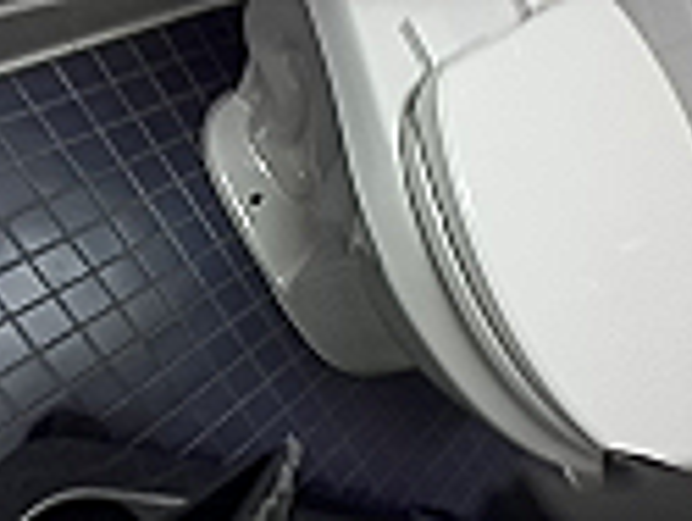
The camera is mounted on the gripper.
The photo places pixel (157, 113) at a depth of 70 cm.
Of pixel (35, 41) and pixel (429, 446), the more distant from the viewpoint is pixel (429, 446).
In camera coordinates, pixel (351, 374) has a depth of 81 cm.
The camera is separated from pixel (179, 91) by 73 cm.
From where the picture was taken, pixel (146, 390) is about 64 cm away.
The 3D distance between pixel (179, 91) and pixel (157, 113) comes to 5 cm.
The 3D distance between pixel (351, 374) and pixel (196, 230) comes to 33 cm.
